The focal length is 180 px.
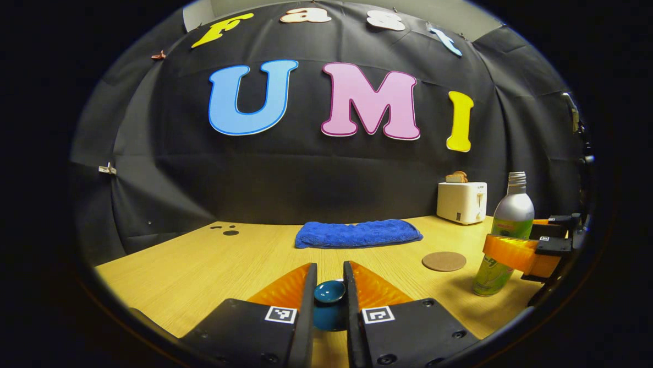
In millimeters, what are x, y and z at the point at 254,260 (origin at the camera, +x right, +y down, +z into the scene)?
(-161, 193, 338)

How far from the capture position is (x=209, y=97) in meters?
0.46

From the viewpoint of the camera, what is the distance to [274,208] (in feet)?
1.99

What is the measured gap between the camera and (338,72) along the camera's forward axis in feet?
1.66

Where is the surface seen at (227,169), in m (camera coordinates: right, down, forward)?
(-0.350, -0.058, 0.553)

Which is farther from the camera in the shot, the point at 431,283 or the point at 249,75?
the point at 249,75

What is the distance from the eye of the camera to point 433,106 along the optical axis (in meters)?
0.55

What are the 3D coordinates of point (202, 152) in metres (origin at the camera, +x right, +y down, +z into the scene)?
(-0.452, -0.128, 0.521)

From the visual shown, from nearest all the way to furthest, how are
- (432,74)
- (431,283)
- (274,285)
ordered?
(274,285)
(431,283)
(432,74)

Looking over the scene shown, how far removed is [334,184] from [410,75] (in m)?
0.58

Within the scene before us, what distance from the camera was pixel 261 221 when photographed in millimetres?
617

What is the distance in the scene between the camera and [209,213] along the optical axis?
0.59m

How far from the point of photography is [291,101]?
1.712 feet

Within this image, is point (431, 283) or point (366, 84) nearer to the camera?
point (431, 283)

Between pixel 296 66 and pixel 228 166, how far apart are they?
1.539 ft

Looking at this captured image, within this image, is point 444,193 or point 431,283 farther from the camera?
point 444,193

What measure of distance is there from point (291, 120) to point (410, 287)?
58.7 cm

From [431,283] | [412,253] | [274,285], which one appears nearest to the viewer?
[274,285]

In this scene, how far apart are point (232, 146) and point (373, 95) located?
0.52 metres

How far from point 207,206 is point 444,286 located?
2.516 ft

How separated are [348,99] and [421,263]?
1.882 ft

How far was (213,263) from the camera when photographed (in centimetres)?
28.4

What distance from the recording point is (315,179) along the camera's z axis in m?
0.59
